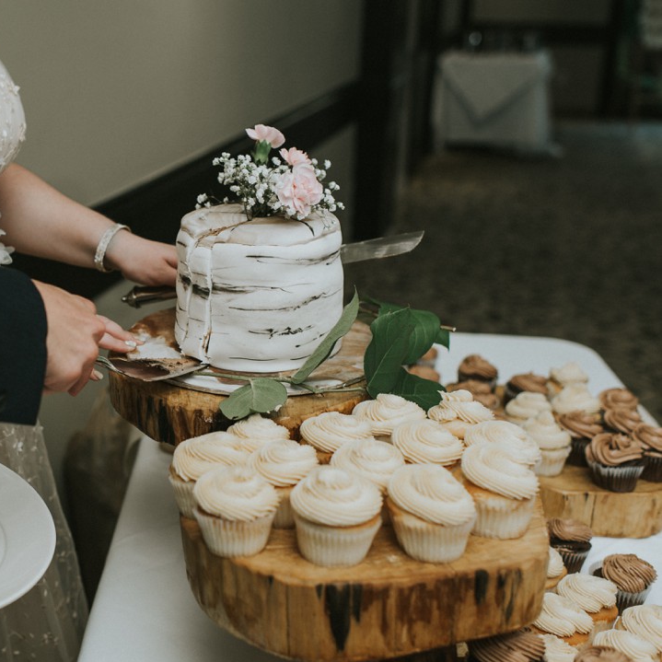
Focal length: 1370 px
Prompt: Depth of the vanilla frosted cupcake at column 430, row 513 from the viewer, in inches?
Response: Depth: 42.3 in.

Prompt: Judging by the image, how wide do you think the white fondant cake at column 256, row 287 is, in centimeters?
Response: Roughly 16.8 cm.

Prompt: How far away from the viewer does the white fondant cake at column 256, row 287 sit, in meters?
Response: I'd say 1.320 m.

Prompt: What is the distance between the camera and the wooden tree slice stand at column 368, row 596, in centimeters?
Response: Around 107.0 cm.

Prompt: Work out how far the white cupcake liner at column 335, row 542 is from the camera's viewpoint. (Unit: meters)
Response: Estimated at 1.076 m.

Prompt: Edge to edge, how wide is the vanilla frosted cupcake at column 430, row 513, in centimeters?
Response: I'd say 6.4 cm.

